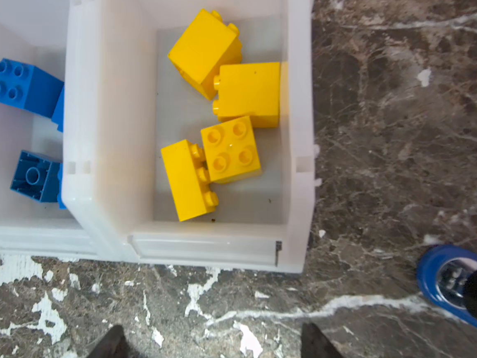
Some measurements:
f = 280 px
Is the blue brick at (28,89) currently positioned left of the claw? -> Yes.
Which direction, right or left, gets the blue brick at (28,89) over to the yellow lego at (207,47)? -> right
